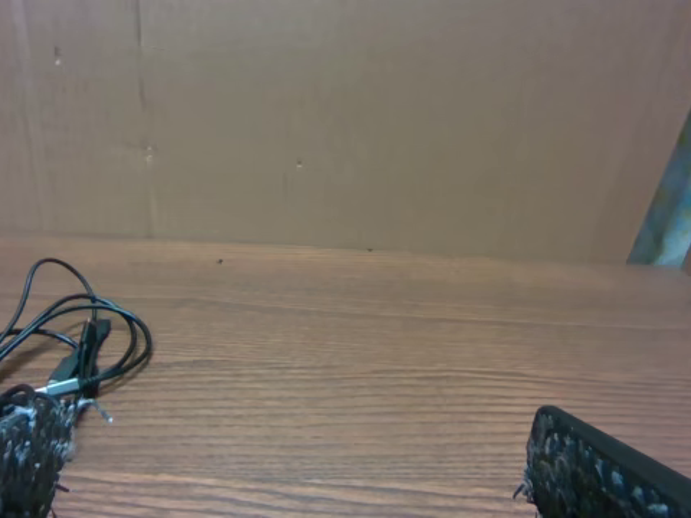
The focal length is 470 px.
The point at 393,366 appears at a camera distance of 41.8 centimetres.
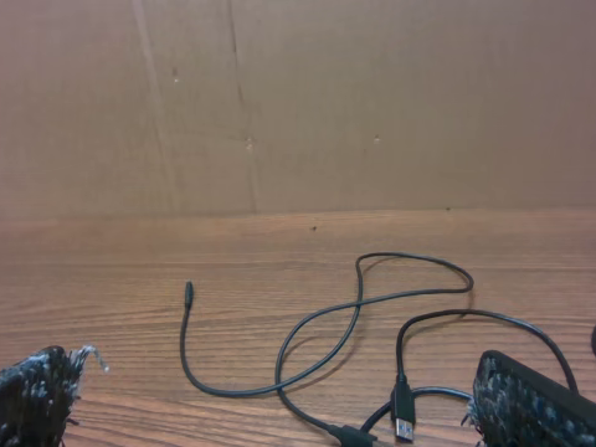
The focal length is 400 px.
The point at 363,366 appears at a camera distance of 34.1 centimetres.
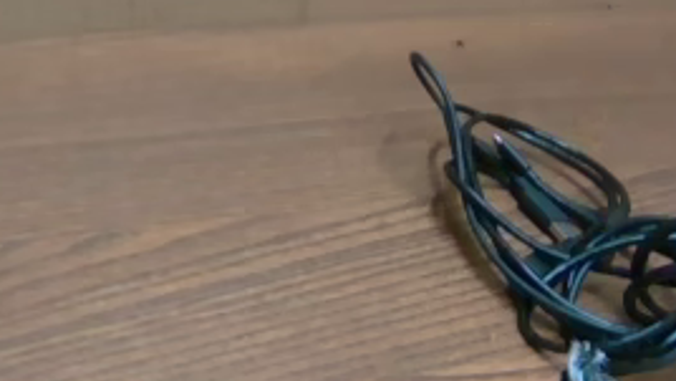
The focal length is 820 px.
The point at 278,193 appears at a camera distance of 45.7 centimetres.
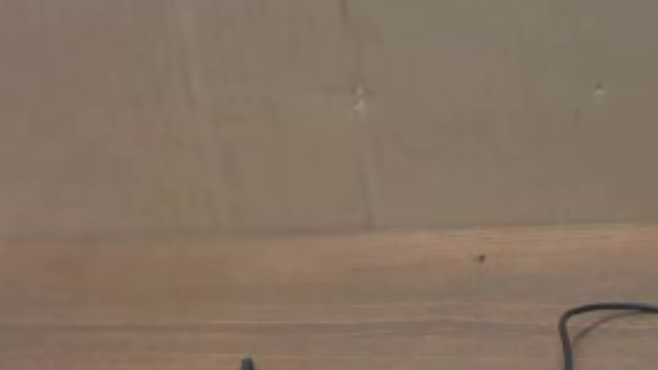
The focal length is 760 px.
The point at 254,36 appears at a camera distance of 64.0 centimetres.
